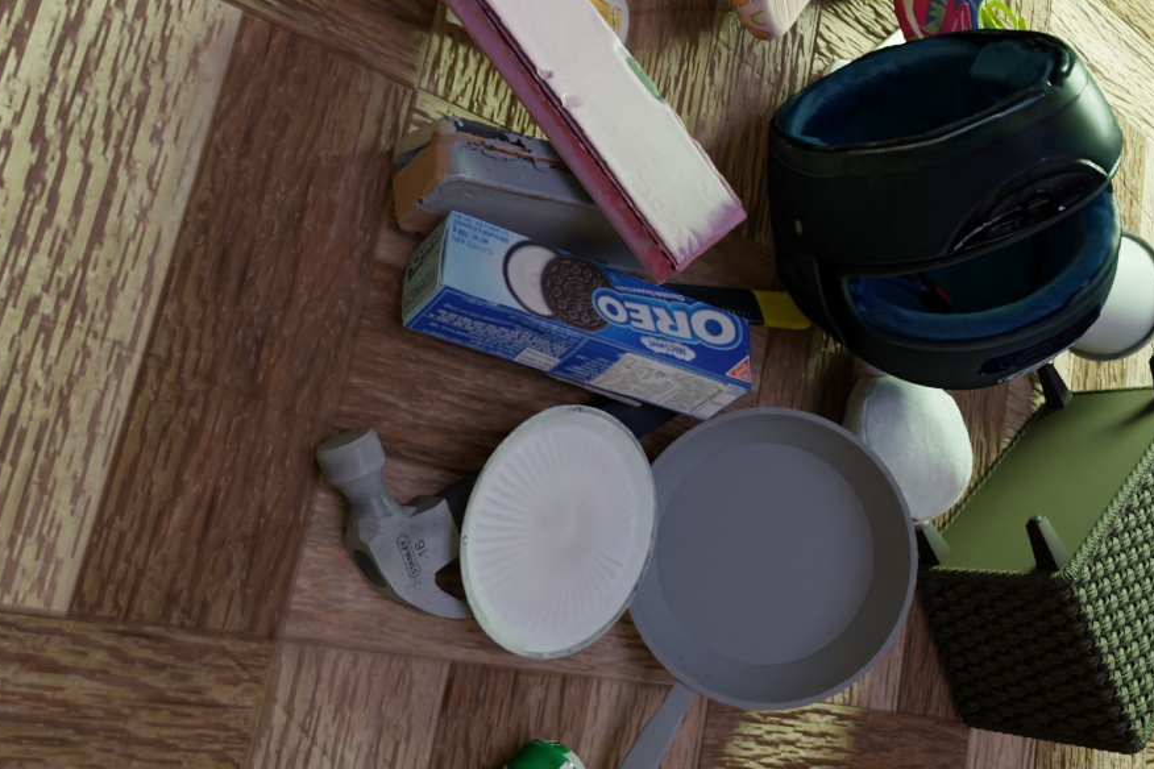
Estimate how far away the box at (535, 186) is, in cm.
76.9
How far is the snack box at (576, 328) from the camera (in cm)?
76.2
